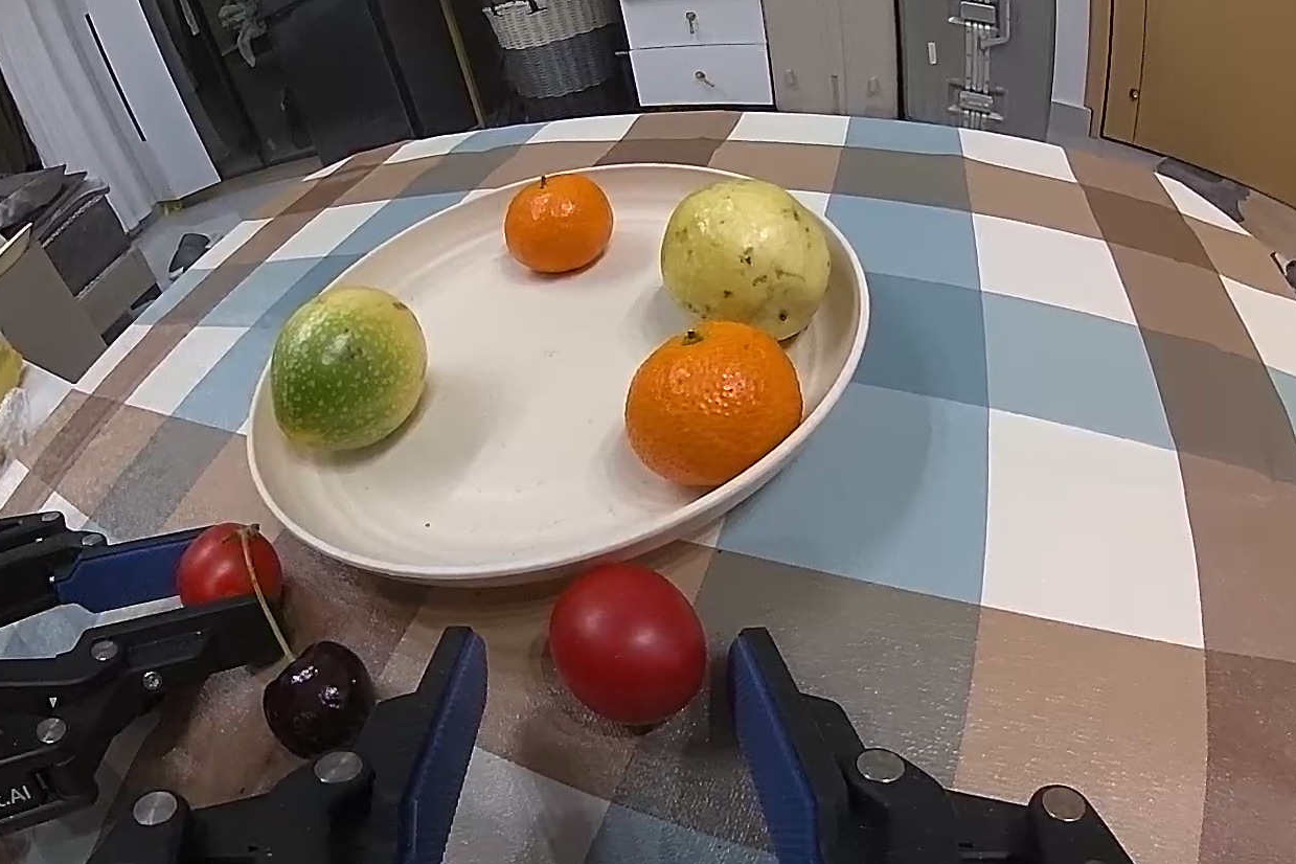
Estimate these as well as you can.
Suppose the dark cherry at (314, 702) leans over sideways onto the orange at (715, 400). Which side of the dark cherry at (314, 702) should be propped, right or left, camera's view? right
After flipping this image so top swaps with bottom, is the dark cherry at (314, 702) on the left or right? left
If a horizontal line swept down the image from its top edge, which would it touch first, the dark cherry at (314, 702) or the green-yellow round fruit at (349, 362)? the green-yellow round fruit
